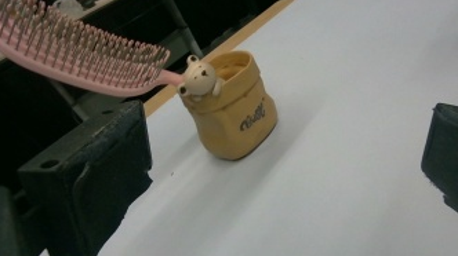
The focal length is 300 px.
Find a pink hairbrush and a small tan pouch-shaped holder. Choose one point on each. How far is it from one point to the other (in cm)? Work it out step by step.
Pink hairbrush: at (61, 47), depth: about 19.6 cm
Small tan pouch-shaped holder: at (236, 109), depth: about 26.7 cm
Offset across the image: about 11.5 cm
Depth offset = 26.7 - 19.6 = 7.1 cm
Distance = sqrt(offset across the image^2 + depth offset^2) = sqrt(11.5^2 + 7.1^2) = 13.5 cm
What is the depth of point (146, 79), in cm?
23.5
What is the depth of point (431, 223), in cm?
18.5
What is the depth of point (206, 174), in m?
0.29
